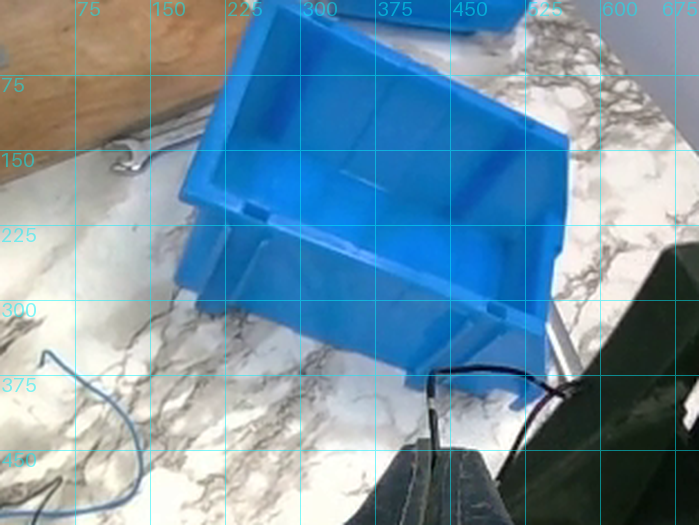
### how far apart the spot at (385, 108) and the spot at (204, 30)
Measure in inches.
roughly 5.6 inches

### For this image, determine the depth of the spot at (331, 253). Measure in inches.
roughly 17.8 inches

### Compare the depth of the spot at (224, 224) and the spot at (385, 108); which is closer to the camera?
the spot at (224, 224)

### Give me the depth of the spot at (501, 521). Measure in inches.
roughly 4.0 inches

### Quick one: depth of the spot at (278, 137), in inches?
roughly 23.7 inches

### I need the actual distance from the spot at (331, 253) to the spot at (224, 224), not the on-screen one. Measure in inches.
roughly 2.1 inches

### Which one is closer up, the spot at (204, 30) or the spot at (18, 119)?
the spot at (18, 119)

